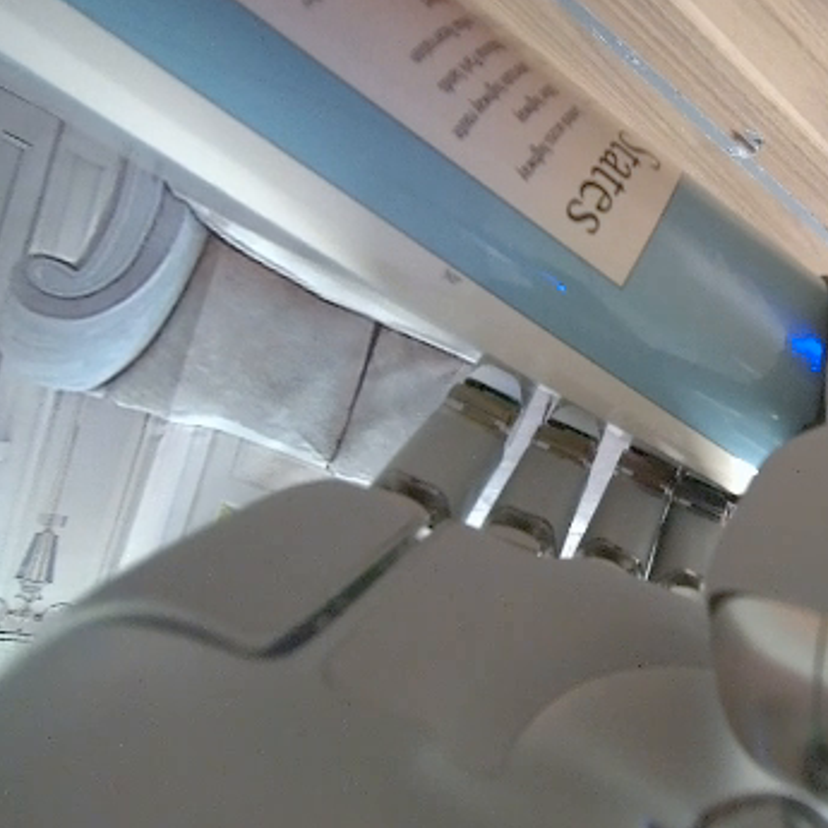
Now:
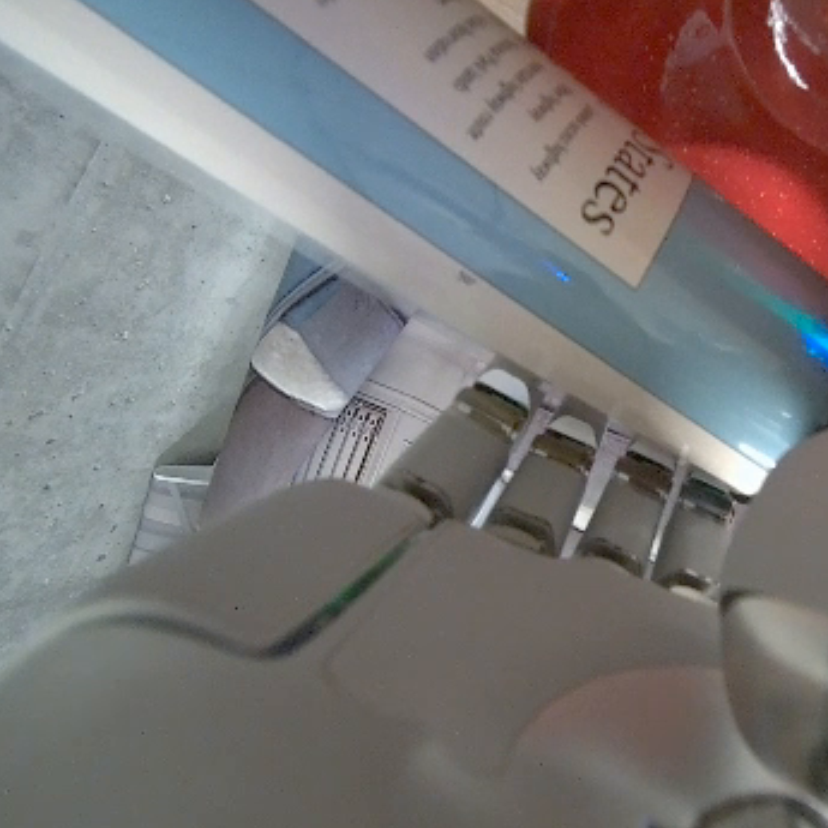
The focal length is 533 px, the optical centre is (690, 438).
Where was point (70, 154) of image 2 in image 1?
out of view
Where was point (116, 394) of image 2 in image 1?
out of view
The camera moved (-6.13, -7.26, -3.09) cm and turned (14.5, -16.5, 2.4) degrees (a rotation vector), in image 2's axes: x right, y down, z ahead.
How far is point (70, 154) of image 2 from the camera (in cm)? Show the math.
Same point in image 1: out of view, so can't triangulate
Estimated depth ≈ 38.6 cm
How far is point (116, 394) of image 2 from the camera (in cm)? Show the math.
Same point in image 1: out of view, so can't triangulate
Estimated depth ≈ 50.2 cm
